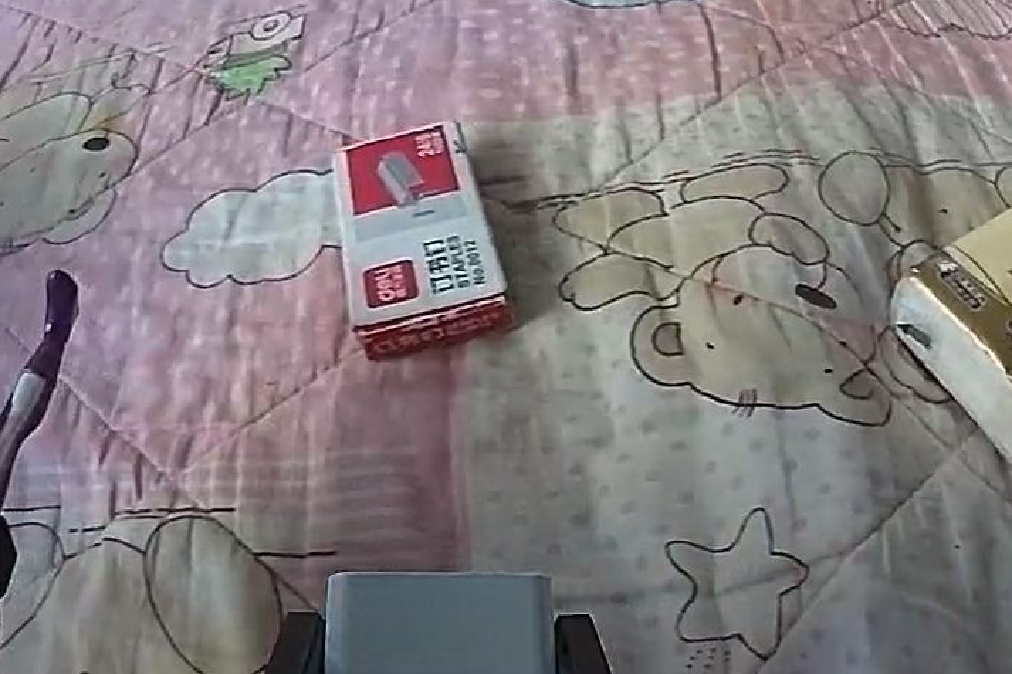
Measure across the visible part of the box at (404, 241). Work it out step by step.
Real size ≈ 3.8 cm
Endpoints: (342, 258), (487, 221)
Apparent size = √((487 - 342)² + (258 - 221)²) = 150 px
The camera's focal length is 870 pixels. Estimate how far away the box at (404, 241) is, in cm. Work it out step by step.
Depth = focal length × real size / apparent size = 870 × 3.8 / 150 = 22.0 cm
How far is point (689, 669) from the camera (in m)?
0.161
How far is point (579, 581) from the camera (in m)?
0.176
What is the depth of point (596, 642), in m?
0.111
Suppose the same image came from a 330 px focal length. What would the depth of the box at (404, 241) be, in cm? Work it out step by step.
Depth = focal length × real size / apparent size = 330 × 3.8 / 150 = 8.4 cm
